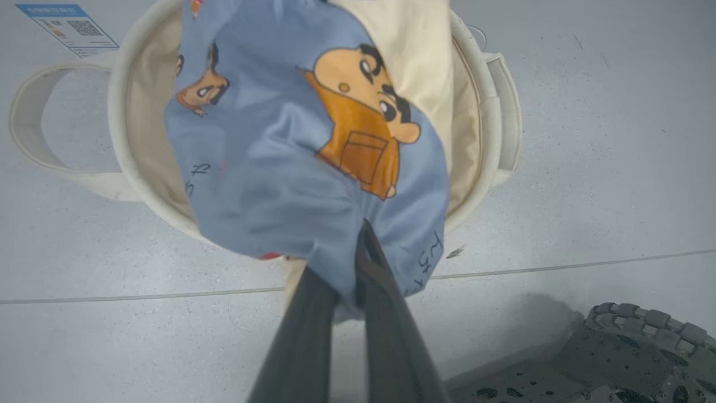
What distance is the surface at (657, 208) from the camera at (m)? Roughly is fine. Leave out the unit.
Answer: 0.54
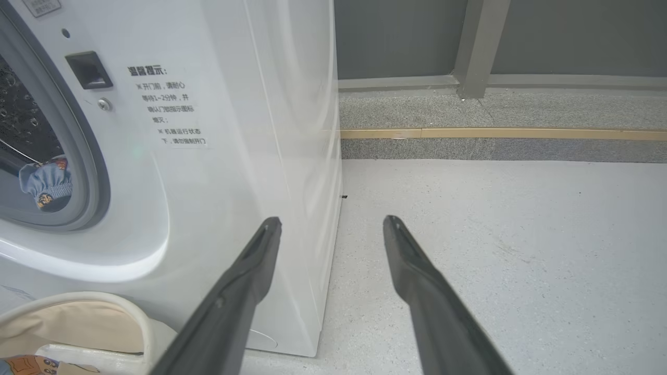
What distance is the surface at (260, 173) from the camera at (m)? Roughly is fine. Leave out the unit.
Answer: 0.19
